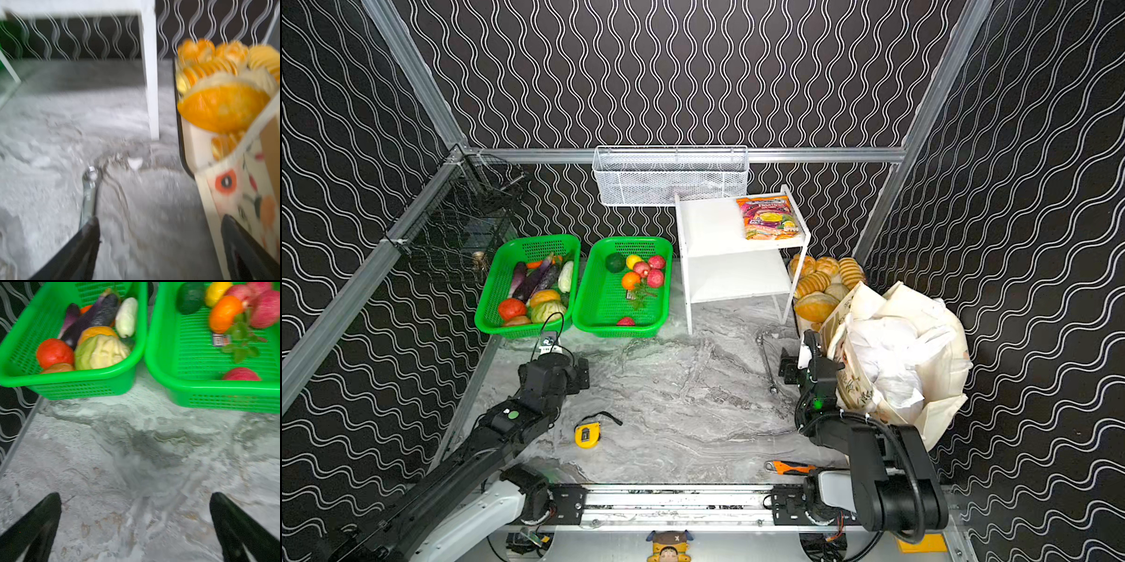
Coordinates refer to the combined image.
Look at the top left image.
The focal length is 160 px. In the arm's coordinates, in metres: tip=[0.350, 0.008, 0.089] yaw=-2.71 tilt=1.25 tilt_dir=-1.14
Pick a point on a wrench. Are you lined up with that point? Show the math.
Wrench: pixel (88, 194)
Going straight down, the gripper lands at: (159, 253)
Error right in the image ≈ -0.084 m
Error up in the image ≈ 0.056 m
Image right, in the arm's axes = (cos(yaw), sin(yaw)) = (cos(-2.71), sin(-2.71)) = (-0.908, -0.418)
Image up, in the arm's axes = (-sin(yaw), cos(yaw)) = (0.418, -0.908)
Move = error right · image right + error up · image up = -0.084 · (-0.908, -0.418) + 0.056 · (0.418, -0.908) = (0.100, -0.016) m
Goal = tip + move = (0.350, 0.008) + (0.100, -0.016) = (0.450, -0.008) m
Distance to move = √(0.100² + (-0.016)²) = 0.101 m
Lined up (within 0.02 m)? 0.101 ≥ 0.02, so no
